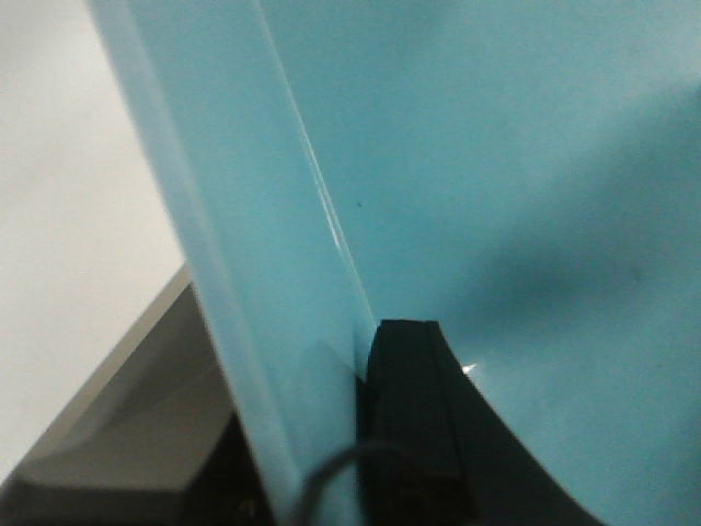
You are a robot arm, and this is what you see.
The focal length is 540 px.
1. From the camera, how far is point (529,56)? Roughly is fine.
About 15 centimeters
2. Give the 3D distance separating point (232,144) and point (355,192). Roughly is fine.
About 6 centimeters
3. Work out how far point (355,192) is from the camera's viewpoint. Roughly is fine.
About 15 centimeters
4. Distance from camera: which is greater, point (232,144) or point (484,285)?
Point (484,285)
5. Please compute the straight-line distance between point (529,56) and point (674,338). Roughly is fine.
About 9 centimeters
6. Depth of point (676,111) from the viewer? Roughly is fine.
About 15 centimeters
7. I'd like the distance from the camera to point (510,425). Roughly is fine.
About 16 centimeters
